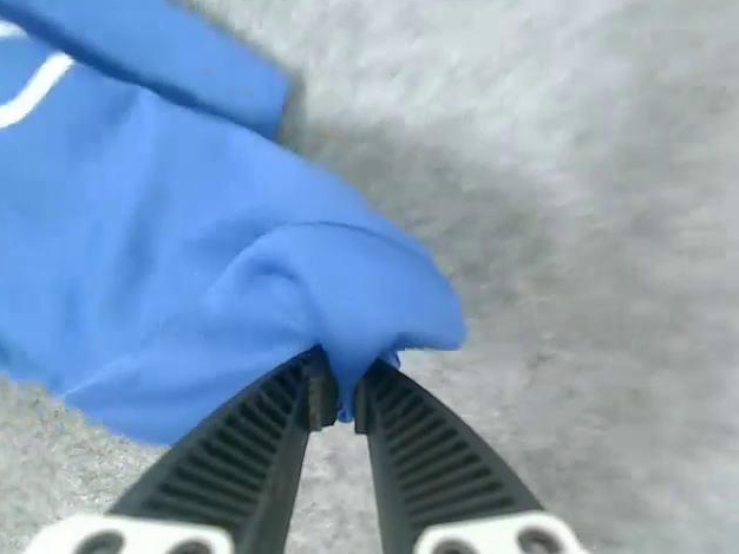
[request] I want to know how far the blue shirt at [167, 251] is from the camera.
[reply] 15.9 cm
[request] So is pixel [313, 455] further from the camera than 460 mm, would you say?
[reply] No
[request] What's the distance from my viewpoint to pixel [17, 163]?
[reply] 15.3 cm
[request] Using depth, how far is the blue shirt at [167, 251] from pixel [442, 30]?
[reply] 10.5 cm
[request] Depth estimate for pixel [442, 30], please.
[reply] 16.0 cm
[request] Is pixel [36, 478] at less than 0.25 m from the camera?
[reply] Yes
